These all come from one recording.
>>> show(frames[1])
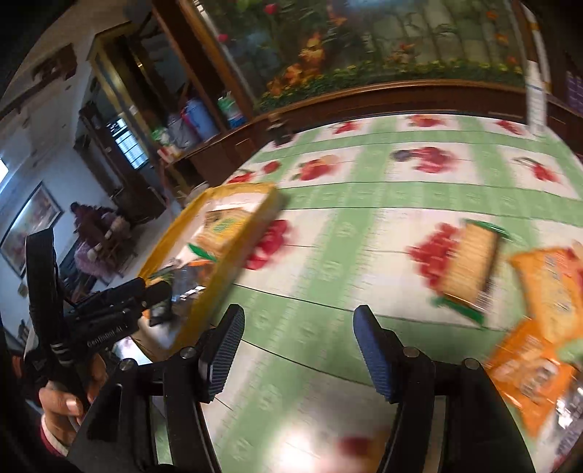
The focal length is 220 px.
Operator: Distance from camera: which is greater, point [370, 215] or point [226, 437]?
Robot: point [370, 215]
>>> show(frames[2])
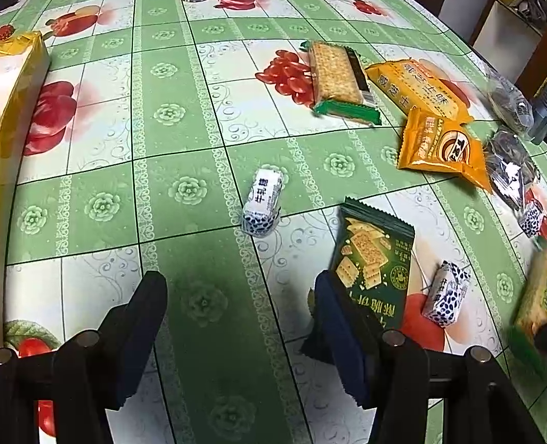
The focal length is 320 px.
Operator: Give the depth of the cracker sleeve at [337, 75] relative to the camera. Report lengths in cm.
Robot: about 22.8 centimeters
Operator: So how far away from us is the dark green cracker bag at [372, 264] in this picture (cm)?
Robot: about 16.4 centimeters
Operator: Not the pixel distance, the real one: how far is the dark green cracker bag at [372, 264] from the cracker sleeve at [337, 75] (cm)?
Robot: about 15.2 centimeters
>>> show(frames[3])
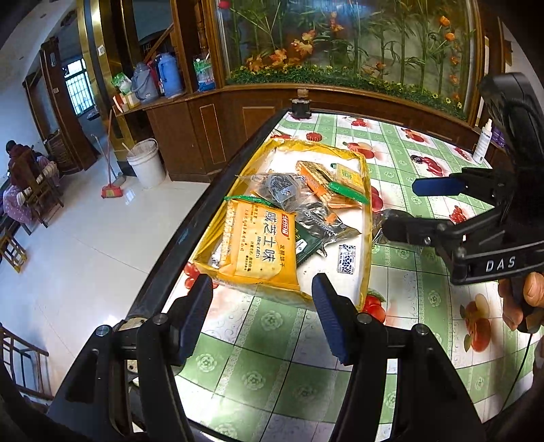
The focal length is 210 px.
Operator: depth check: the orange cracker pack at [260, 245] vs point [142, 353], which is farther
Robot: the orange cracker pack at [260, 245]
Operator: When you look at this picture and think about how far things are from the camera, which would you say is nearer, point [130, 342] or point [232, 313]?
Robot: point [130, 342]
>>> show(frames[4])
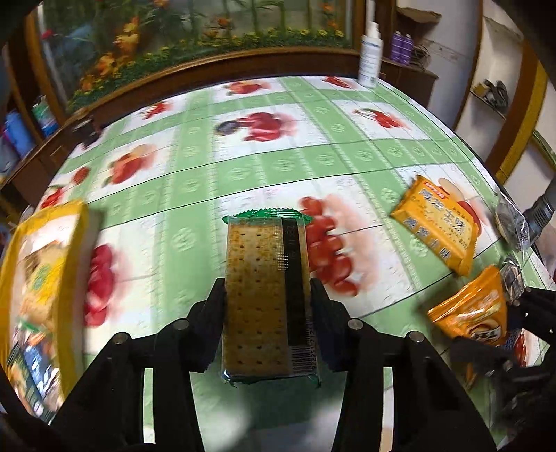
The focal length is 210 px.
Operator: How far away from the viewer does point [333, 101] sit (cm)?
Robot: about 32.0 centimeters
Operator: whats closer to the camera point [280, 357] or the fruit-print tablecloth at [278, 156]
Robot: point [280, 357]
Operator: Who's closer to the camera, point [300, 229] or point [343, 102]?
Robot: point [300, 229]
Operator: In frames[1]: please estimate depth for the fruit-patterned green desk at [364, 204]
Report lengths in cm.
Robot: about 27.0 centimeters
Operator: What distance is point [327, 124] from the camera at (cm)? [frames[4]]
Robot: about 27.1 centimeters
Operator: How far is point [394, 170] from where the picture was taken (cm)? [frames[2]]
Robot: about 21.4 centimeters
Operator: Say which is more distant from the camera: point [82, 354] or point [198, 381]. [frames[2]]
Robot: point [198, 381]
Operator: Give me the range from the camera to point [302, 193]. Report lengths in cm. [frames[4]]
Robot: about 19.7 centimeters
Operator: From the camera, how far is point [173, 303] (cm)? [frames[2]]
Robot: about 14.5 centimeters
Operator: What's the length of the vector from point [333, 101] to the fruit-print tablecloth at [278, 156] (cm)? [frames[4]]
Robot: about 19.9 centimeters
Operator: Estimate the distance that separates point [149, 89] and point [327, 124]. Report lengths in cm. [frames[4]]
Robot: about 102.7 centimeters
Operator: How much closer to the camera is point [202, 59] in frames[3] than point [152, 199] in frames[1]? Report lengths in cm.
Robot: 205.7 centimeters
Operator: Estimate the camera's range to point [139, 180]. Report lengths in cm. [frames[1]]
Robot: about 285.5 centimeters
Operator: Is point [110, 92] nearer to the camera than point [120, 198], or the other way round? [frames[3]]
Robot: point [110, 92]
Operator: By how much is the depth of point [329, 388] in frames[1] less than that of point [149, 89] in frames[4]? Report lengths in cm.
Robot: 65.1 centimeters
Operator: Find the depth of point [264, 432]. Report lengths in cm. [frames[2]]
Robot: about 12.3 centimeters
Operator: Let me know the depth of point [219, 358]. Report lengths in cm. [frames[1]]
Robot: about 7.4 centimeters
